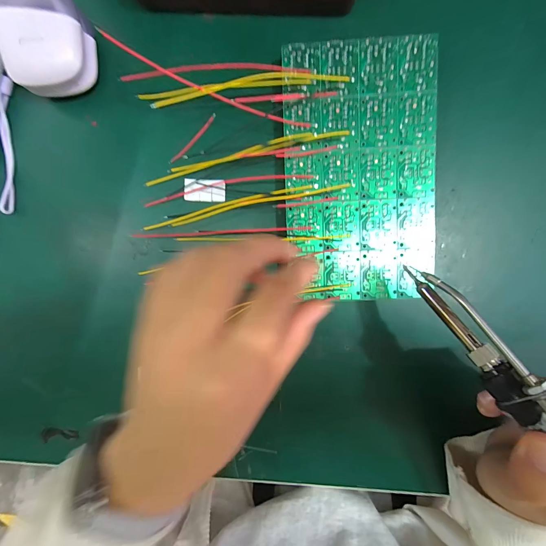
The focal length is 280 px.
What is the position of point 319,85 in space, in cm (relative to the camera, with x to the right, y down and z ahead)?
(3.1, -12.7, 19.4)

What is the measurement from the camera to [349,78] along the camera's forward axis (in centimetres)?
19.2

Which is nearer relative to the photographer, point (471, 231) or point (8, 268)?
point (8, 268)

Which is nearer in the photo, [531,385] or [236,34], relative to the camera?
[531,385]

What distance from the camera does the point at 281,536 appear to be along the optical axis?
0.216 meters

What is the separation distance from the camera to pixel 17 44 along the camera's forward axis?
177 millimetres

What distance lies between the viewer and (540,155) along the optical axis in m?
0.297

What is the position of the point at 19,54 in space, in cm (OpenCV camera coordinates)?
(-16.0, -13.8, 18.0)

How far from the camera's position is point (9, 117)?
0.698ft

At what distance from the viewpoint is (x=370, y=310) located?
0.214 meters

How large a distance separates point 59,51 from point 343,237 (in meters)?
0.219

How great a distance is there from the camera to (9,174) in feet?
0.700

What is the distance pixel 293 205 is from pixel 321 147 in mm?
44

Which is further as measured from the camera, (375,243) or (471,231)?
(471,231)

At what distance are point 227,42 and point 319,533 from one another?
394 millimetres

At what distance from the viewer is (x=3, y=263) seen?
24.2 centimetres

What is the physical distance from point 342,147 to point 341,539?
0.291 m

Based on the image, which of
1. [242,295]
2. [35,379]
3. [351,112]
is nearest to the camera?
[242,295]

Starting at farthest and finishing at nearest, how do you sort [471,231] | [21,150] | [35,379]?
[471,231]
[35,379]
[21,150]

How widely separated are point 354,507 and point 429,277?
0.667 feet

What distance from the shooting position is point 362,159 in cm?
19.6

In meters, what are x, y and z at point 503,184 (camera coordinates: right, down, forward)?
(0.269, -0.103, 0.332)

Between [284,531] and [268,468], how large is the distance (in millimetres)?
45
